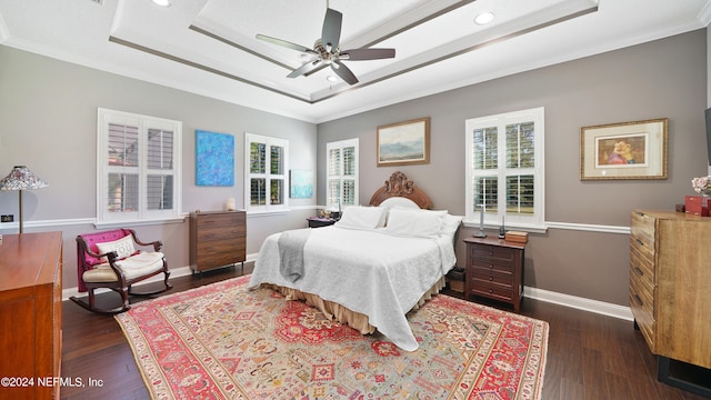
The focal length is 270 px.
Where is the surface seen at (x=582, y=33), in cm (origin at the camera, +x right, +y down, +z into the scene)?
(235, -172, 283)

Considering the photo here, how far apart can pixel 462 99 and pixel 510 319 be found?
3001 mm

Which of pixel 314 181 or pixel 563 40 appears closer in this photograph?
pixel 563 40

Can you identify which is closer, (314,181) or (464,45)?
(464,45)

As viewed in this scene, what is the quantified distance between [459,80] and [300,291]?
3675mm

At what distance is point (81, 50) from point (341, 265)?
157 inches

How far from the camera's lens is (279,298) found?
3.36m

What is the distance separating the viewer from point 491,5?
2.57 m

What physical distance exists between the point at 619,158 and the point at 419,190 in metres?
2.41

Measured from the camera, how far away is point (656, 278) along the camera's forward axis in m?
2.00

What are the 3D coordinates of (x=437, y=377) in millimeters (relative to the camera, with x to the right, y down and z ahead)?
(594, 1290, 1990)

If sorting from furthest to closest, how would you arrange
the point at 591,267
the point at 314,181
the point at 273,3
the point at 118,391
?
1. the point at 314,181
2. the point at 591,267
3. the point at 273,3
4. the point at 118,391

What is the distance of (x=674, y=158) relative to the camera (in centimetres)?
271

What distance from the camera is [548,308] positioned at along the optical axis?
3.19m

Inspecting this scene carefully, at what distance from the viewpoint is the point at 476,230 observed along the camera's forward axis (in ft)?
13.0

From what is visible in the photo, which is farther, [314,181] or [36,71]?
[314,181]

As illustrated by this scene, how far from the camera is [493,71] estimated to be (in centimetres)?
372

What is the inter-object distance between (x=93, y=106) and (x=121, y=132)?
0.40 meters

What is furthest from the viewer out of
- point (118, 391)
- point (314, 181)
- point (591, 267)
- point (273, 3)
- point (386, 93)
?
point (314, 181)

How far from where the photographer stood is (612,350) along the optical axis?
2355 mm

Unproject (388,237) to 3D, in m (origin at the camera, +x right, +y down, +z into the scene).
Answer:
(0.44, 0.50, 3.70)

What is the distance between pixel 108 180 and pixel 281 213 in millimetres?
2755

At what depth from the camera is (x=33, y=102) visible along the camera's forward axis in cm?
316
